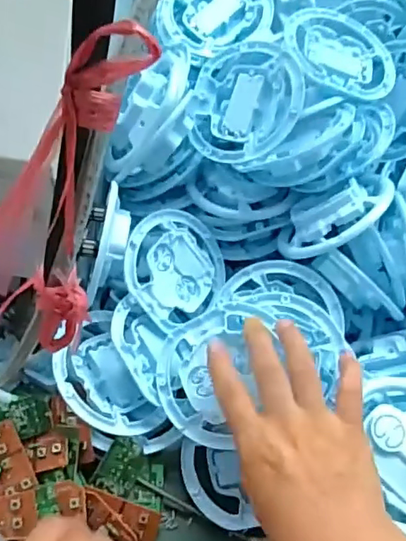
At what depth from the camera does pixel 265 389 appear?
337 mm

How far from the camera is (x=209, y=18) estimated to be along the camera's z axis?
1.746 feet

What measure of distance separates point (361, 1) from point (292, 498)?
436mm

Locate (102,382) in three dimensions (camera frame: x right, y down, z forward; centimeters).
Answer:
(-8.0, 8.9, 42.2)

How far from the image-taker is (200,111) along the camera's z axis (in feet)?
1.56

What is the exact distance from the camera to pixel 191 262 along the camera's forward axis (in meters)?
0.47

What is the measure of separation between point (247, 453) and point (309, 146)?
9.17 inches

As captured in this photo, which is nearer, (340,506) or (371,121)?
(340,506)

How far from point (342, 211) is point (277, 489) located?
0.725 feet

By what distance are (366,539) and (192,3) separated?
0.49 meters

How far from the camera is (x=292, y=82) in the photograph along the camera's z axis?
43.5 cm

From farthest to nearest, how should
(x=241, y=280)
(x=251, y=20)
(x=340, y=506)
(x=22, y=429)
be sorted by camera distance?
(x=251, y=20) > (x=241, y=280) > (x=22, y=429) > (x=340, y=506)

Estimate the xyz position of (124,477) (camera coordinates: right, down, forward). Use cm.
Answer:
(-5.8, 15.3, 39.4)

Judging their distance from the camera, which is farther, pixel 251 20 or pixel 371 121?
pixel 251 20

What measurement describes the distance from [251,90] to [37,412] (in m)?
0.31

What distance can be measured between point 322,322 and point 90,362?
0.18 meters

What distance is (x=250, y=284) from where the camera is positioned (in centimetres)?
45.1

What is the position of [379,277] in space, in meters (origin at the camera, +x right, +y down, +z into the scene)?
(0.146, 0.006, 0.449)

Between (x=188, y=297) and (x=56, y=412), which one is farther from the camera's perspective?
(x=188, y=297)

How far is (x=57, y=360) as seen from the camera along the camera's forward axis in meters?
0.40

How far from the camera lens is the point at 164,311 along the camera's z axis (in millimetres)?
442

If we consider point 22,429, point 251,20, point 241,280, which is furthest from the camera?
point 251,20

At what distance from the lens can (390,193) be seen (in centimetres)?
42.6
